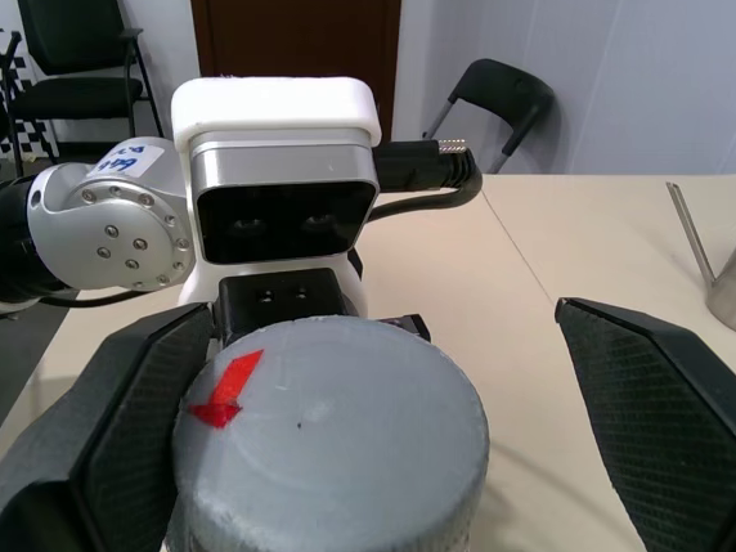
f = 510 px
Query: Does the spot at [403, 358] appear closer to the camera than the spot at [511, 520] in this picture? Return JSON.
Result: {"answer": true}
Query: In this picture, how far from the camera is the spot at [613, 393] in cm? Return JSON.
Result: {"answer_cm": 8.3}
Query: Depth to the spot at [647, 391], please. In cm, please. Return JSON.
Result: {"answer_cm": 7.4}
